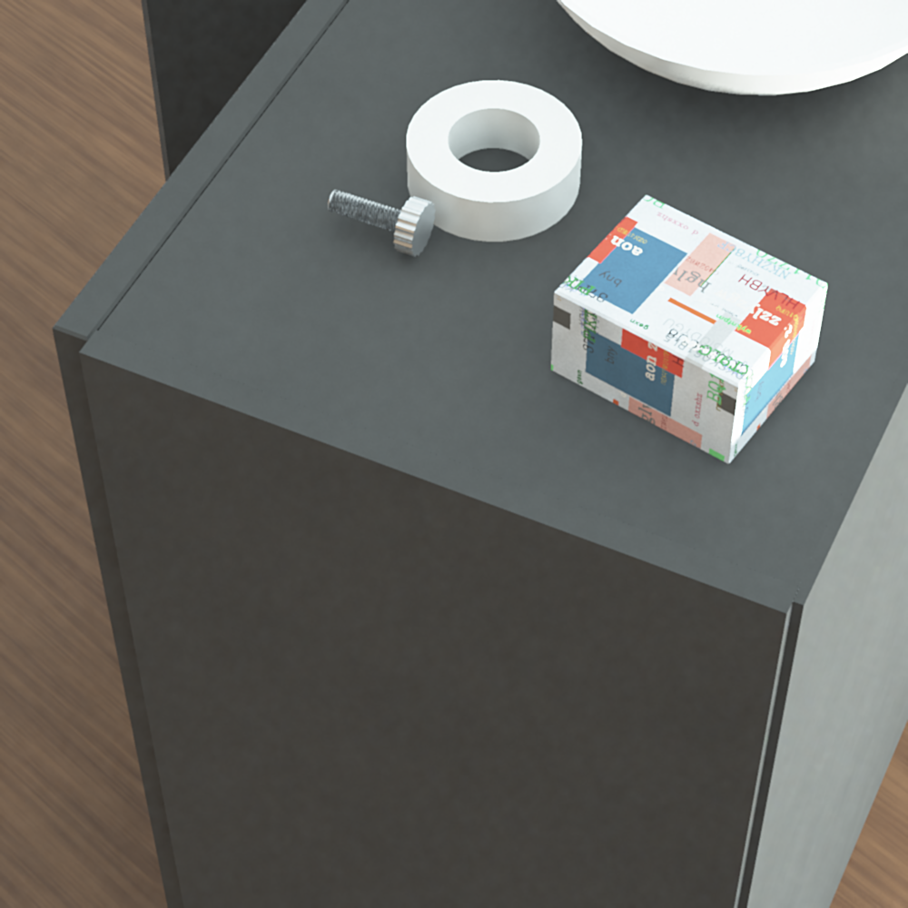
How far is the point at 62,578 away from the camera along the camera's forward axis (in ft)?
4.576

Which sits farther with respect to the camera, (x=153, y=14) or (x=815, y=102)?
(x=153, y=14)

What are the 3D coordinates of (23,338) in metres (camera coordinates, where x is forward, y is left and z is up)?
(1.514, 0.272, 0.073)

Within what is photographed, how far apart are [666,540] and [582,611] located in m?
0.045

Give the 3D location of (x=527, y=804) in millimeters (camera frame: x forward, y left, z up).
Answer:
(872, -27, -127)

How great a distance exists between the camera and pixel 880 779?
1.290 meters

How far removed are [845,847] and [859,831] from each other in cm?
5.5

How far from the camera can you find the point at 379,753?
2.932 ft

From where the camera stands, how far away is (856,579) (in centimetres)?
83.6

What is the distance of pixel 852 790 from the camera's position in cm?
113.5

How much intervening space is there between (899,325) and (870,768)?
0.454 metres

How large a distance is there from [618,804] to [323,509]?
155mm

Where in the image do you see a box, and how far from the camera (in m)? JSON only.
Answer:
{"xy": [686, 327], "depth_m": 0.741}

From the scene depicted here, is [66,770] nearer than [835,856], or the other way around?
[835,856]

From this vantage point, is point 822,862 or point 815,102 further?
point 822,862

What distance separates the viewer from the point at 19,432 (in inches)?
57.66

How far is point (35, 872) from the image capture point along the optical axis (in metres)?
1.273

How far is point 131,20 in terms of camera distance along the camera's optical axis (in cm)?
170.5
